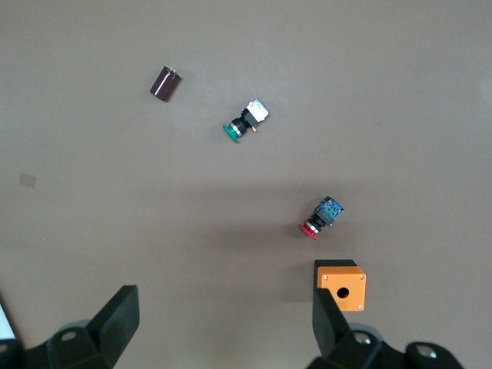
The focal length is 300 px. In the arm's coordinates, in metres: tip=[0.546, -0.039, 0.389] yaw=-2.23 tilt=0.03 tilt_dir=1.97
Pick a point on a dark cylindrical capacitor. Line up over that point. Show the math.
Dark cylindrical capacitor: pixel (167, 80)
Going straight down, the gripper lands at: (242, 188)
Offset right in the picture ≈ -0.124 m
Offset up in the picture ≈ 0.189 m
Picture right, in the arm's axes = (cos(yaw), sin(yaw)) = (cos(-2.23), sin(-2.23)) = (-0.612, -0.790)
Picture up, in the arm's axes = (-sin(yaw), cos(yaw)) = (0.790, -0.612)
Move = offset right × picture right + offset up × picture up = -0.124 × (-0.612, -0.790) + 0.189 × (0.790, -0.612) = (0.225, -0.018) m
Goal = tip + move = (0.546, -0.039) + (0.225, -0.018) = (0.771, -0.057) m
Length of the move = √(0.225² + (-0.018)²) = 0.226 m
Already lined up (within 0.02 m)? 0.226 ≥ 0.02, so no
